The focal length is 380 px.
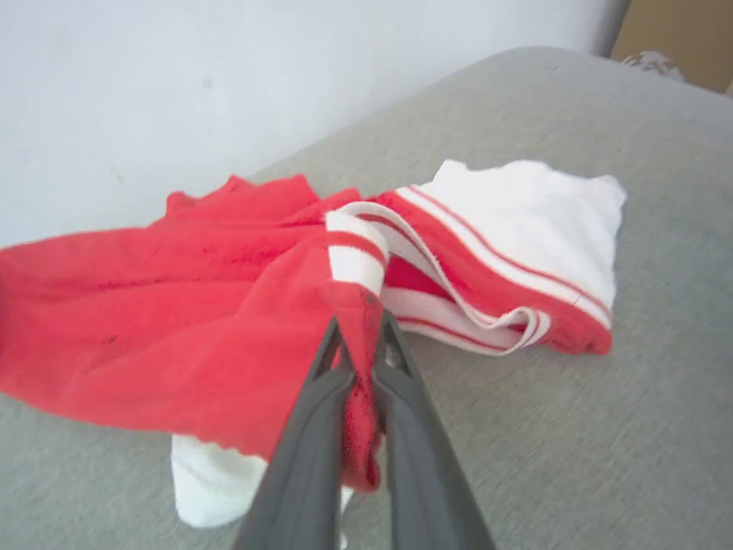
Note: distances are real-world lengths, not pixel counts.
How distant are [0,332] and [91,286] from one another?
0.053 m

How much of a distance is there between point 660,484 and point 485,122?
1.008 ft

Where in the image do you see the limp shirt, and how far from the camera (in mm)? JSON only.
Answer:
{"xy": [142, 321], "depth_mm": 205}

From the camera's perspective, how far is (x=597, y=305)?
199mm

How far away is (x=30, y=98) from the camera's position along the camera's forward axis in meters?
0.308

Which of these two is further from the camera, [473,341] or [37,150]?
[37,150]

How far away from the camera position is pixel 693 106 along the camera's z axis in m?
0.352

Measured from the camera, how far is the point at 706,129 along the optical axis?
0.321 metres

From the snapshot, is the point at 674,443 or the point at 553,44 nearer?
the point at 674,443

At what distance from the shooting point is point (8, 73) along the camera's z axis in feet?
0.950

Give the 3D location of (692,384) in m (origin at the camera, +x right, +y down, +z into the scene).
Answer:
(0.164, 0.055, 0.182)

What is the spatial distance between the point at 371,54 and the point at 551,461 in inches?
19.19

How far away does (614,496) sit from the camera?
0.157m

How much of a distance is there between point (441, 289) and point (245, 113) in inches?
14.08

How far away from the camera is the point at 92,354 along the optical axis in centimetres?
19.8

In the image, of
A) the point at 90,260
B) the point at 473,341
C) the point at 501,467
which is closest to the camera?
the point at 501,467

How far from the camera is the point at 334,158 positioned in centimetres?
34.7

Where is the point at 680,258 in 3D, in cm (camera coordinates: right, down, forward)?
(19.8, -1.0, 22.8)
